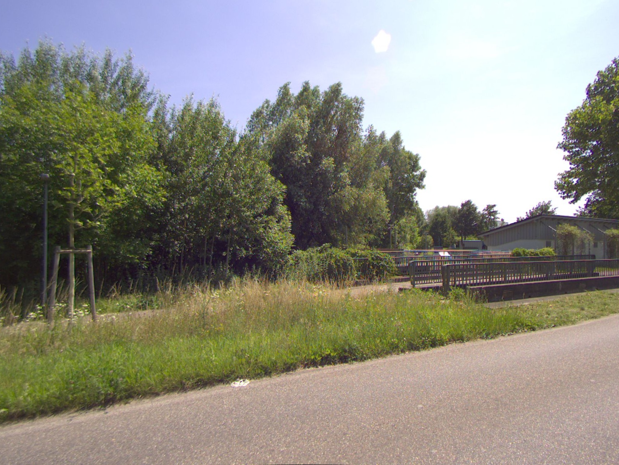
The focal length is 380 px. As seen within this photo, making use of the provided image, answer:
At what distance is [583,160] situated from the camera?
24048mm

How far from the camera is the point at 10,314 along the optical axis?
1173 cm

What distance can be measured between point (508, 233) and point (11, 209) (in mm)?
34262

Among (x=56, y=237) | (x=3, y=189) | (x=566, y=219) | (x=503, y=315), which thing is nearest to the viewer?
(x=503, y=315)

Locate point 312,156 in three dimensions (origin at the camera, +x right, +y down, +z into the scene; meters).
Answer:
(0.23, -5.48, 28.79)

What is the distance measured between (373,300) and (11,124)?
40.1ft

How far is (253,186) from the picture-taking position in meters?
17.6

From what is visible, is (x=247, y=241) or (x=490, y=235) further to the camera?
(x=490, y=235)

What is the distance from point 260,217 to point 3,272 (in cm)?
1126

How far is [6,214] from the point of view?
41.0 ft

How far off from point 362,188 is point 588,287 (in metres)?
18.1

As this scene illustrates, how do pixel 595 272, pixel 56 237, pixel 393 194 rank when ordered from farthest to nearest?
pixel 393 194
pixel 56 237
pixel 595 272

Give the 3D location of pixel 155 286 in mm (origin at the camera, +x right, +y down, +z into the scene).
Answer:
(-6126, 2076, 15040)

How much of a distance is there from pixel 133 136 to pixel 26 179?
4.10 m

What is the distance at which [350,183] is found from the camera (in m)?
30.7

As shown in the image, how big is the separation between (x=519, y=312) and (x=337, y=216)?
904 inches

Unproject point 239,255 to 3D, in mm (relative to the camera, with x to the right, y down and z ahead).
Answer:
(-3596, 1139, 19539)

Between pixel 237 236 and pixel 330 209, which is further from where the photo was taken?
pixel 330 209

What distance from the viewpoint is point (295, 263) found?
2201cm

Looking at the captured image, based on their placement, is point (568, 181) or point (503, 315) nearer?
point (503, 315)

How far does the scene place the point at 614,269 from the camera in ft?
51.9

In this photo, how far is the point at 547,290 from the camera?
37.2ft

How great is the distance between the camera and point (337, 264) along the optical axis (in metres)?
18.2
